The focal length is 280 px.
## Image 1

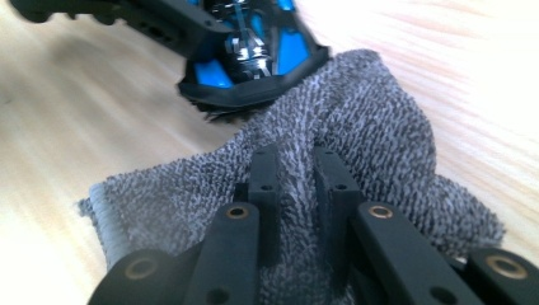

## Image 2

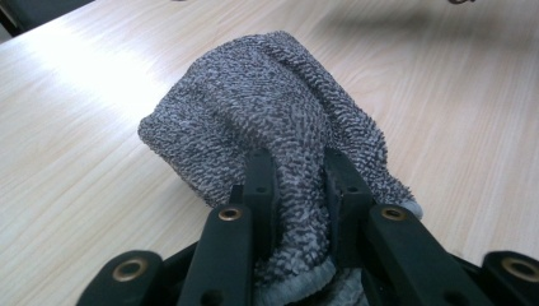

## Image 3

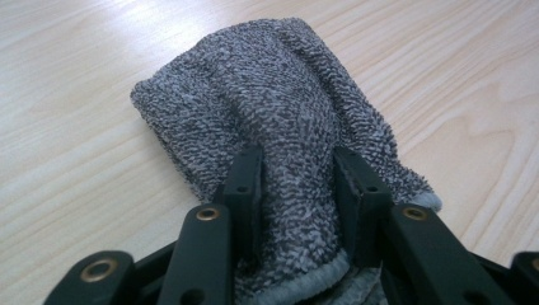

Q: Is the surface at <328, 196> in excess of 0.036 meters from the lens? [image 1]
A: yes
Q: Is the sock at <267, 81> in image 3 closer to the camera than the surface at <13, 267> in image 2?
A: yes
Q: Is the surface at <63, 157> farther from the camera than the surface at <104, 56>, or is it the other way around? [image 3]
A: the surface at <104, 56>
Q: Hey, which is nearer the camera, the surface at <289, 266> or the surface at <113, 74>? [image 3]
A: the surface at <289, 266>
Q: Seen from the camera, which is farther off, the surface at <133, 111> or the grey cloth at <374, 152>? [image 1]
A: the surface at <133, 111>
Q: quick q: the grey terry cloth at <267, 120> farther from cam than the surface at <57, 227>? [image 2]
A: no
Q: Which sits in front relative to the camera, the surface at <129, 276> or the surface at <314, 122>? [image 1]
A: the surface at <129, 276>
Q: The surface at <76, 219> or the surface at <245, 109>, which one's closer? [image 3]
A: the surface at <245, 109>
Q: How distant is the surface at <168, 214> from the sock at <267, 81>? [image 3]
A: 0.071 meters
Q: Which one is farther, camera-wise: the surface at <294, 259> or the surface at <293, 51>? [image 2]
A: the surface at <293, 51>
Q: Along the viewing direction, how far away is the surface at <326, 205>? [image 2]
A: 0.082 meters
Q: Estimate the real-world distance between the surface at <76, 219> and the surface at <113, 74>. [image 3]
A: 0.094 meters
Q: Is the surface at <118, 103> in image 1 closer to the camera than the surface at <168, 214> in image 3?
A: no
